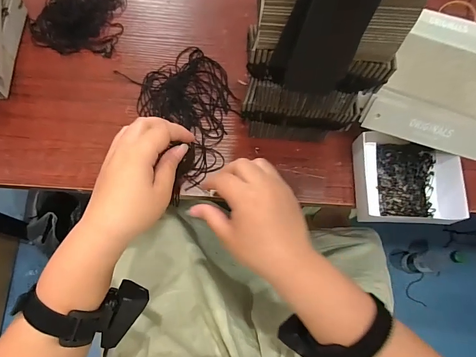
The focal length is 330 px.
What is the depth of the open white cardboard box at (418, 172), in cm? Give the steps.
Edge pixels: (353, 178), (463, 178)
Actual span: about 12.2 cm
Span in the image = 463 - 353 = 110 px
Distance = focal length * actual span / span in the image = 330 * 12.2 / 110 = 36.6 cm
